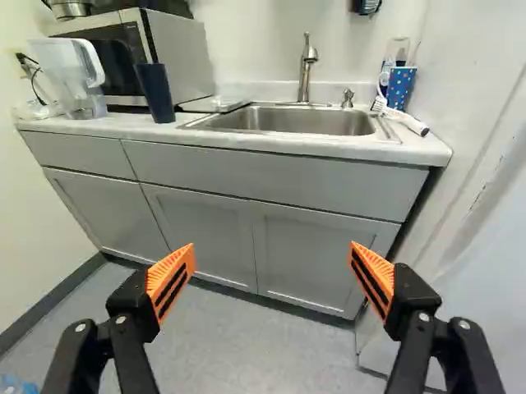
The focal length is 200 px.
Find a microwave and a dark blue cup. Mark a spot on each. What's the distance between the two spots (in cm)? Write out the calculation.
Microwave: at (182, 61), depth: about 79.7 cm
Dark blue cup: at (155, 91), depth: about 60.7 cm
Gap in the image plane: about 23.7 cm
Depth gap = 79.7 - 60.7 = 19.0 cm
Total distance = sqrt(gap in the image plane^2 + depth gap^2) = sqrt(23.7^2 + 19.0^2) = 30.4 cm
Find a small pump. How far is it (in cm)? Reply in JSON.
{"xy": [348, 98], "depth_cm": 83.5}
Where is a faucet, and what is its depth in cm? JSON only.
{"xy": [307, 70], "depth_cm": 81.3}
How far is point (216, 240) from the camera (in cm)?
82.8
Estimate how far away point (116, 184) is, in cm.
79.6
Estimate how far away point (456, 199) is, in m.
0.378
